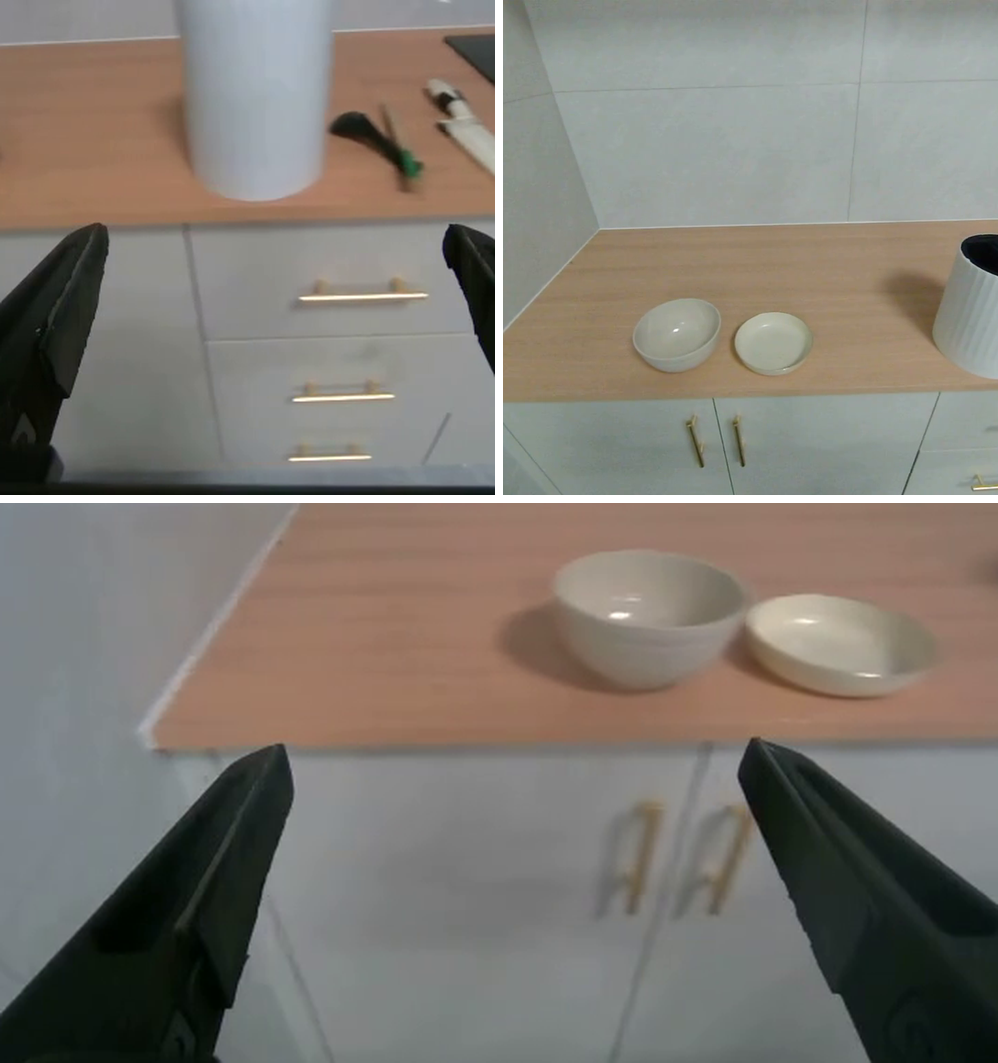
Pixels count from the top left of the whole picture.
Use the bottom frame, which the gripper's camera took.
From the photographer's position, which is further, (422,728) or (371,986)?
(371,986)

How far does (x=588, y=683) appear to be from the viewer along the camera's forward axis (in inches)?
18.91

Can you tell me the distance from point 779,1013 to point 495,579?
0.617 meters

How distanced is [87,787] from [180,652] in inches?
5.84

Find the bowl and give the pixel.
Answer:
(647, 617)

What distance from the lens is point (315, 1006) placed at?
2.387ft

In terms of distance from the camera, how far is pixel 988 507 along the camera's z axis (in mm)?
842

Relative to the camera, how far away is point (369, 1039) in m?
0.795

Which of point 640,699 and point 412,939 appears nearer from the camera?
point 640,699

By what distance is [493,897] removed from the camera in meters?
0.580

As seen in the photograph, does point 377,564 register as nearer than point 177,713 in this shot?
No

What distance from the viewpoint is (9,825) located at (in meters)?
0.307

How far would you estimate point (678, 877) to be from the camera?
567 mm

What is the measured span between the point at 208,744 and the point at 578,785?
280mm

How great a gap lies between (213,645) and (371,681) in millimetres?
155

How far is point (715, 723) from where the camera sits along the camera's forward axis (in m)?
0.439

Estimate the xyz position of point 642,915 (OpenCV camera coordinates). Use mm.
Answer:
(142, 131, 605)

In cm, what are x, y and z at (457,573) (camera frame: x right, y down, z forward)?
(-4.6, -22.9, 66.2)
